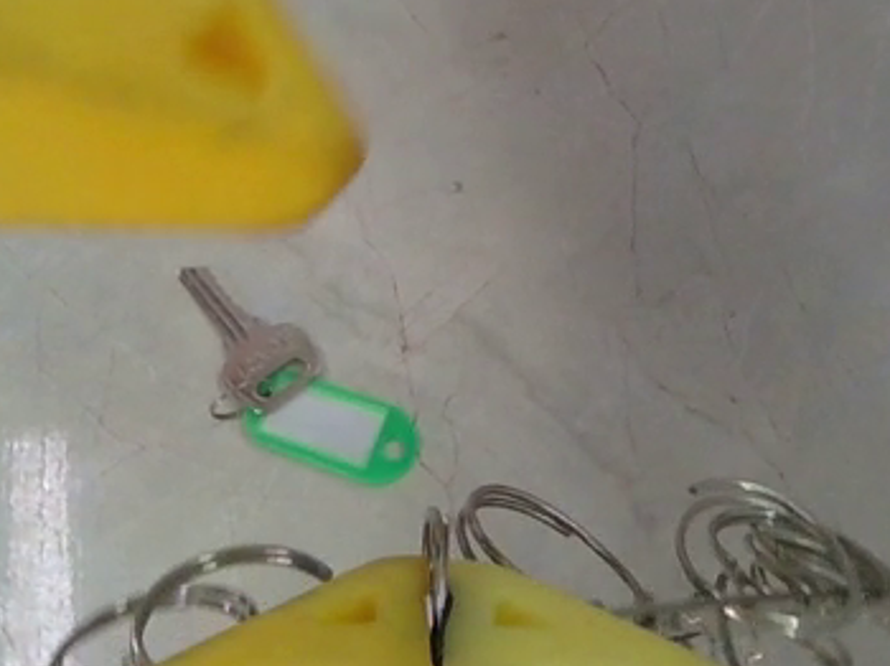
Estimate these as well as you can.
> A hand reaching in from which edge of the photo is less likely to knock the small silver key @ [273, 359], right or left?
Right
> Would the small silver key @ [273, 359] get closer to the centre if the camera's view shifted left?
Yes
